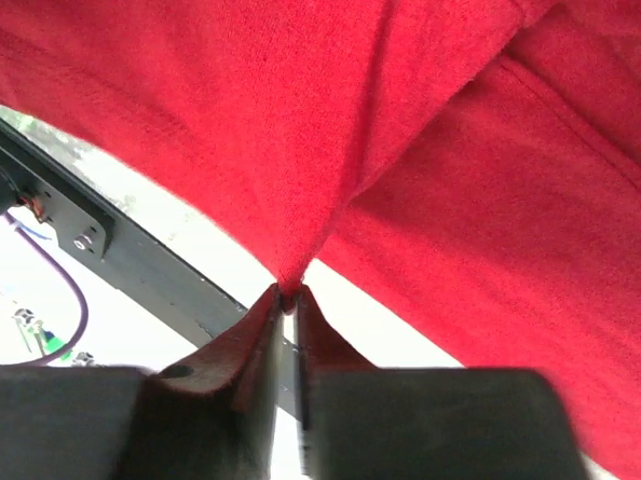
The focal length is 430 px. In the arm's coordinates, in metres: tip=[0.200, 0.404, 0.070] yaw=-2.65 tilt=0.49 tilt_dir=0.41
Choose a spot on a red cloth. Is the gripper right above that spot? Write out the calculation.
Red cloth: pixel (442, 129)
Spot straight below the gripper: (344, 209)
Error right in the image ≈ 0.029 m
Error up in the image ≈ 0.047 m
Image right, in the arm's axes = (cos(yaw), sin(yaw)) = (cos(-2.65), sin(-2.65)) = (-0.882, -0.472)
Image up, in the arm's axes = (-sin(yaw), cos(yaw)) = (0.472, -0.882)
Move = error right · image right + error up · image up = 0.029 · (-0.882, -0.472) + 0.047 · (0.472, -0.882) = (-0.003, -0.055) m
Goal = tip + move = (0.200, 0.404) + (-0.003, -0.055) = (0.197, 0.349) m
Length of the move = √((-0.003)² + (-0.055)²) = 0.055 m
Lined up (within 0.02 m)? 0.055 ≥ 0.02, so no
